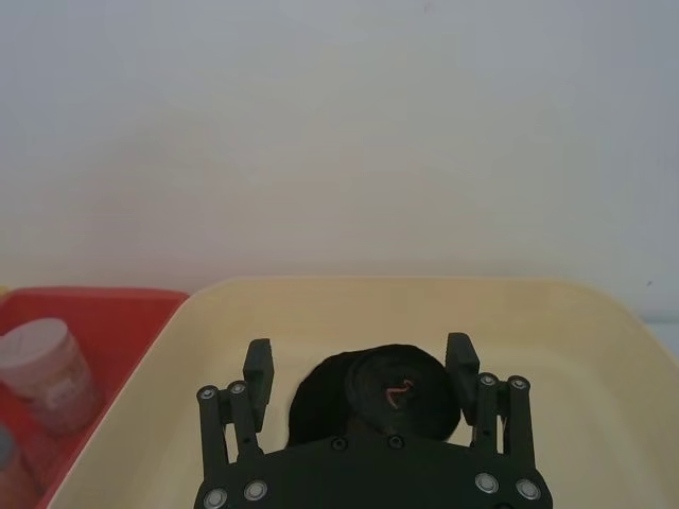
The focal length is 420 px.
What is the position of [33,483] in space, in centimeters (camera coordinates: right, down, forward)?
(-20.5, 15.2, 27.5)

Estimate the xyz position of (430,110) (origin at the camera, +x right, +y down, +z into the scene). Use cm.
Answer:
(6.8, -11.0, 31.8)

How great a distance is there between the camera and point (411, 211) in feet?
1.219

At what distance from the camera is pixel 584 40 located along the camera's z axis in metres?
0.277

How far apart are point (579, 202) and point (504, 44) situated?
0.149 metres

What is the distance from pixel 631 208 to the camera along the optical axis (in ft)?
1.140

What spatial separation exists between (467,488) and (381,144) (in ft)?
0.930

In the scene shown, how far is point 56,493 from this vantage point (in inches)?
8.34

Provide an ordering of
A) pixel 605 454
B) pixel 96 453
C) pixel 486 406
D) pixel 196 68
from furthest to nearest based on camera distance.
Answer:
pixel 196 68, pixel 605 454, pixel 96 453, pixel 486 406

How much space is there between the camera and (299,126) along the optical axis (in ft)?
1.131

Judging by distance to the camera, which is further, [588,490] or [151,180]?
[151,180]

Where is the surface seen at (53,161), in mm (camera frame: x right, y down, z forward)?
(-284, -92, 407)

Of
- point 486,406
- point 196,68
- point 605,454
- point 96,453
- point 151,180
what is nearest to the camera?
point 486,406

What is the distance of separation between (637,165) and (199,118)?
35.9 cm

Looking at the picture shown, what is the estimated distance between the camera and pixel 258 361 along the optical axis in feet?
0.518

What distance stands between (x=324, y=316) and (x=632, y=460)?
0.246 m

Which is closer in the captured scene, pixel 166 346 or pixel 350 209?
pixel 166 346

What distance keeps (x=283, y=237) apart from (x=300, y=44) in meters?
0.177

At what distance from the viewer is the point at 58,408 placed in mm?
314

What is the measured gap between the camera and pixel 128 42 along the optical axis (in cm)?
32.9

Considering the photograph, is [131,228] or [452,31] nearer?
[452,31]

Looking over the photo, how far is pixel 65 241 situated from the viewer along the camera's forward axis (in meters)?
0.461

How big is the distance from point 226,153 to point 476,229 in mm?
234
